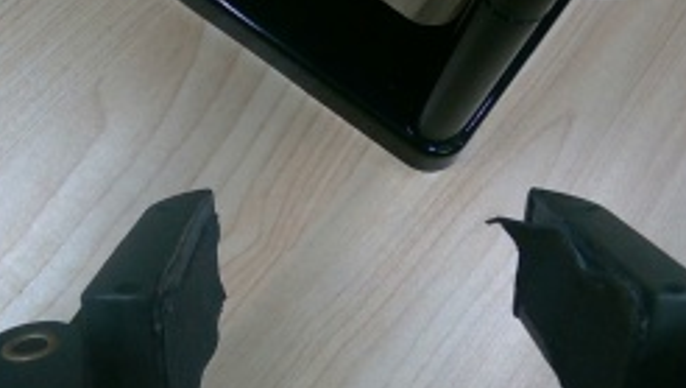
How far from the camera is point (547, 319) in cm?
9.9

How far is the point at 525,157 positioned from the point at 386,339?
0.266 ft

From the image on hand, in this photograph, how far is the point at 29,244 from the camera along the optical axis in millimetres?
181

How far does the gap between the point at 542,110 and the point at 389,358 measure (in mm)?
105

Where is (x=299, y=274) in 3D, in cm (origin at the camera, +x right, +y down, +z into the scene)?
(-1.4, 2.6, 19.0)

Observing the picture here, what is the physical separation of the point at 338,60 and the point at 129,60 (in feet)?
0.23

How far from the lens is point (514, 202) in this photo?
0.683ft

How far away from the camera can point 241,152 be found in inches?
7.89

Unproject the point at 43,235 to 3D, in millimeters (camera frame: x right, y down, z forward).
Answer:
(-93, 13, 183)

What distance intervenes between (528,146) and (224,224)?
0.11 meters

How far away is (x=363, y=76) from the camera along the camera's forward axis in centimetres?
20.3

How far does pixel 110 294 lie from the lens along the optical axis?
74 mm

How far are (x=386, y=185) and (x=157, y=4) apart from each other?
10.2 cm

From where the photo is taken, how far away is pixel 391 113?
0.20m

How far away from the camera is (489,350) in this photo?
190mm

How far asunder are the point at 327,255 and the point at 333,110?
0.05 metres

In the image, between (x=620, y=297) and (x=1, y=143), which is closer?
(x=620, y=297)

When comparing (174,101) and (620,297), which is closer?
(620,297)

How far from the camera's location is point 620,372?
0.258ft

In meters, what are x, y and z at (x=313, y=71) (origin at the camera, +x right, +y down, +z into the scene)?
(-0.010, -0.040, 0.203)

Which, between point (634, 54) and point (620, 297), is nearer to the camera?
point (620, 297)

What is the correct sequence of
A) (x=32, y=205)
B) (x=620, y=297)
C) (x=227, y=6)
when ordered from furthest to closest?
(x=227, y=6) > (x=32, y=205) > (x=620, y=297)

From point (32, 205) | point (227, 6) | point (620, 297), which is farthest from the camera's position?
point (227, 6)
